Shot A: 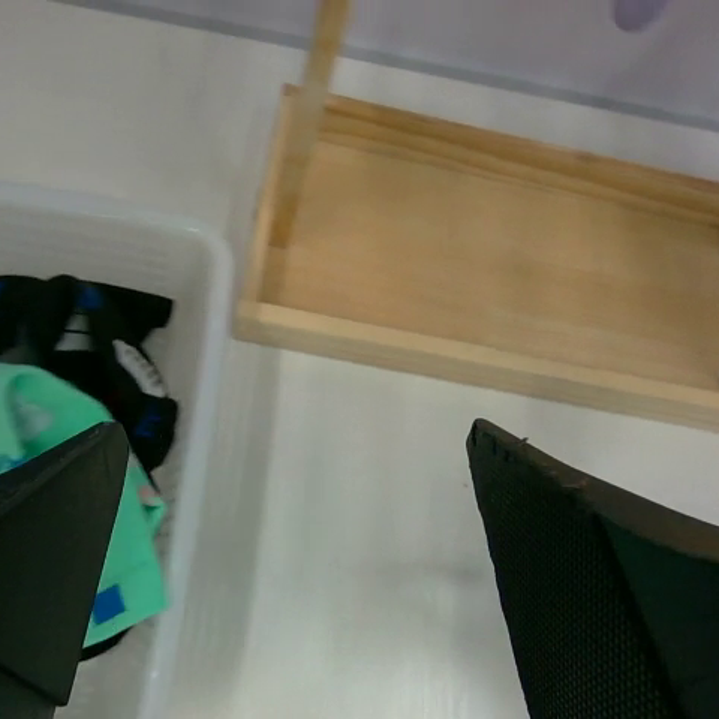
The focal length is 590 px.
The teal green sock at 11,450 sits 0.318 m from the camera.
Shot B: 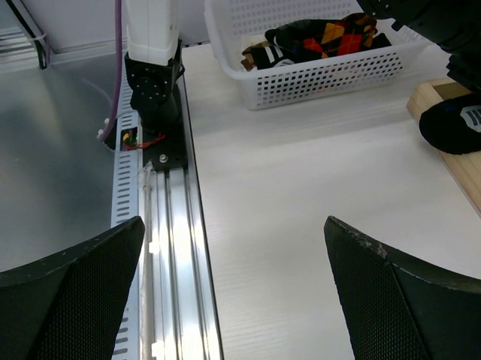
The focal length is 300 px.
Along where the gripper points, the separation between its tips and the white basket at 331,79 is 0.346 m.
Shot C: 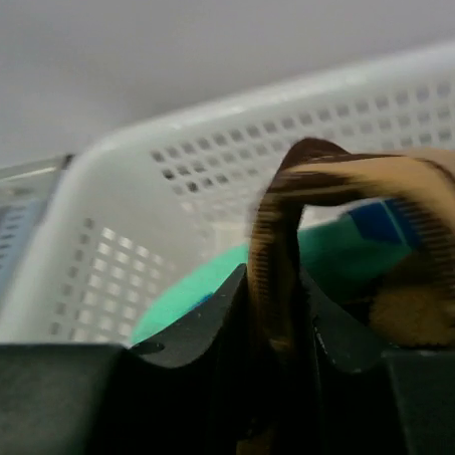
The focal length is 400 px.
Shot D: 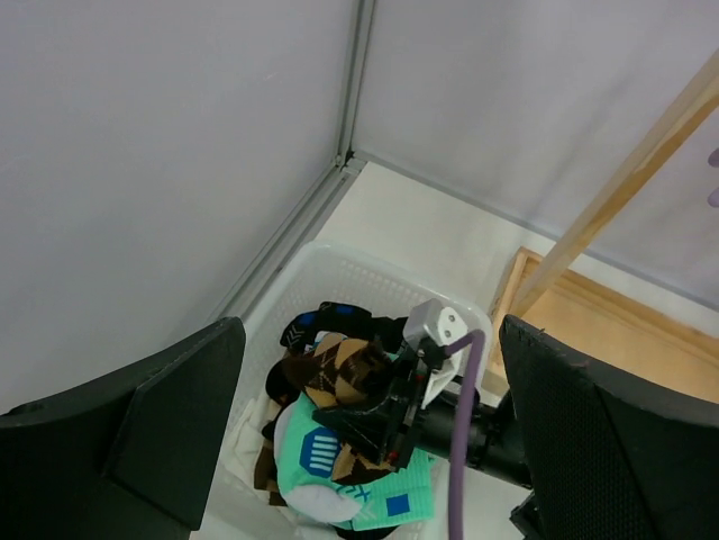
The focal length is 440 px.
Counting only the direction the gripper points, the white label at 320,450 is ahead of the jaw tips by 0.059 m.
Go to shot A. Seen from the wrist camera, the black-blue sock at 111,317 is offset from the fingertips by 0.115 m to the left.
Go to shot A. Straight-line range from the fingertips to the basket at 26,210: 0.342 m.
